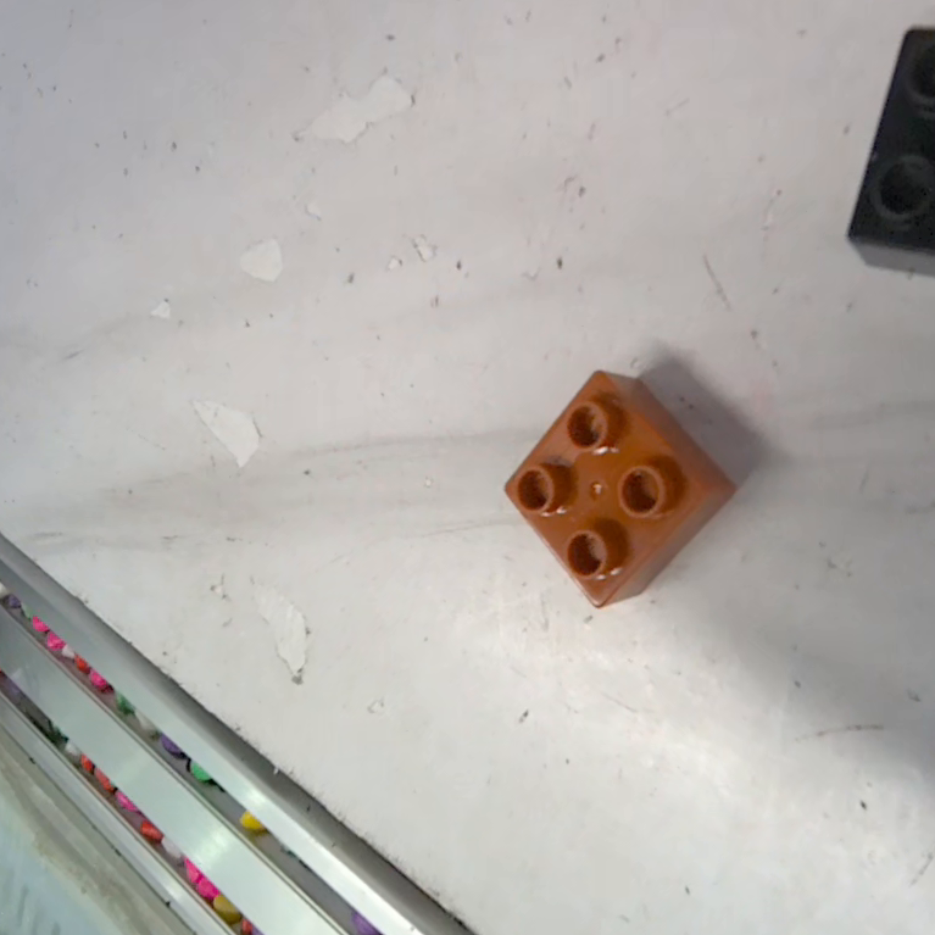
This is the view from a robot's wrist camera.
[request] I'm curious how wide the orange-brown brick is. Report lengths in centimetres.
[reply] I'd estimate 3.4 centimetres.
